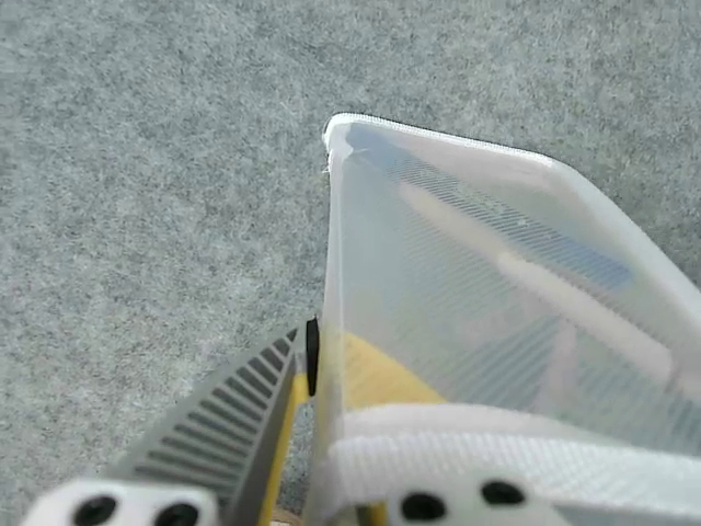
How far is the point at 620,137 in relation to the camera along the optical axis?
274 mm

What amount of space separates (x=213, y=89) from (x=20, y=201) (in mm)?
108

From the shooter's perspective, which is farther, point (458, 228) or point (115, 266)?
point (115, 266)

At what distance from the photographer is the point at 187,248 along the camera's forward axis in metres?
0.255

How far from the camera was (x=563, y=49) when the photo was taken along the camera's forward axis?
265mm

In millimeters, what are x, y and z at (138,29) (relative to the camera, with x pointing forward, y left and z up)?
(240, 96, 109)

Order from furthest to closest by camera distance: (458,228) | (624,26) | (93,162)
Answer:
1. (624,26)
2. (93,162)
3. (458,228)

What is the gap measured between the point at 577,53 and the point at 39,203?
0.936 ft

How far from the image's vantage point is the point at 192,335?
0.260 m

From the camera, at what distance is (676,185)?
281 mm

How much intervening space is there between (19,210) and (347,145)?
163mm

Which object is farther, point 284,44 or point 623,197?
point 623,197

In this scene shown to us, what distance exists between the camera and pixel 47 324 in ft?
0.825

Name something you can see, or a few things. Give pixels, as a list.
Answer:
- pouch [471,285]

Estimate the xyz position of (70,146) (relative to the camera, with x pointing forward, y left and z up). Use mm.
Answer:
(243, 130, 54)

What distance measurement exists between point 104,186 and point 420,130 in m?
0.158

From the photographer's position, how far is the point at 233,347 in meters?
0.262

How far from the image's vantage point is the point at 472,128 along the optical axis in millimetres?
264
